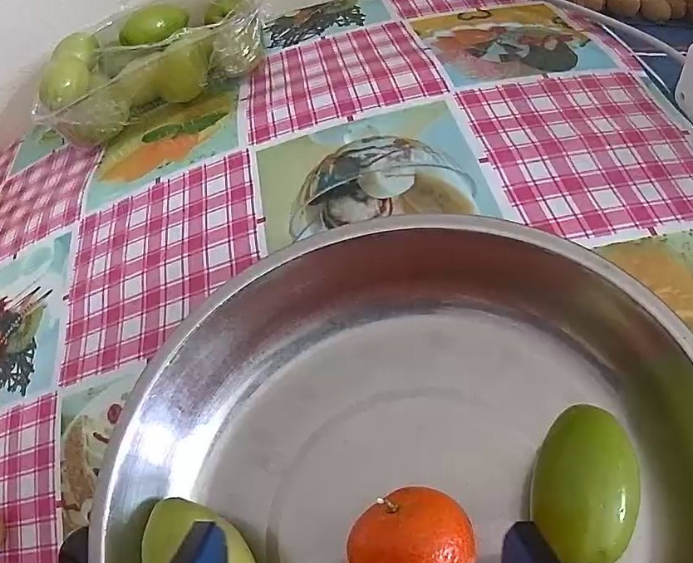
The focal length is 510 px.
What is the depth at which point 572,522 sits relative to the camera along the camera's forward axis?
12.7 cm

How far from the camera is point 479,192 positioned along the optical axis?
0.807 ft

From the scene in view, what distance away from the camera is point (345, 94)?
0.312 metres

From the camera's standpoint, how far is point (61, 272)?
29.2 cm

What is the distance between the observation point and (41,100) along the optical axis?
0.330 metres

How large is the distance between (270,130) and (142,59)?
0.411ft

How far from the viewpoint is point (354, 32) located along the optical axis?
1.219 feet

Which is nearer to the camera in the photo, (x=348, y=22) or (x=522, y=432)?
(x=522, y=432)

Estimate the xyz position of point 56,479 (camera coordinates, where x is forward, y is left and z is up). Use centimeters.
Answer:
(21.0, 14.6, -9.0)

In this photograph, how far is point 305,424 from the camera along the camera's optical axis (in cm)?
19.6

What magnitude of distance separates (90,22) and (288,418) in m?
0.424

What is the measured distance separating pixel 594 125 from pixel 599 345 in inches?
5.83

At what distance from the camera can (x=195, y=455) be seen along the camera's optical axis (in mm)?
192

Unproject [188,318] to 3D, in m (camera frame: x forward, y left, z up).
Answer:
(0.198, 0.063, -0.013)

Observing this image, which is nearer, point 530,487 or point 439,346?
point 530,487

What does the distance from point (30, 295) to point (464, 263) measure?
0.270 metres

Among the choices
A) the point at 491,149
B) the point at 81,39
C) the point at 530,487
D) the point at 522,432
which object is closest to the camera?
the point at 530,487

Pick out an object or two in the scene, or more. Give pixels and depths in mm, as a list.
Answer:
- shallow steel bowl (655, 319): 155 mm
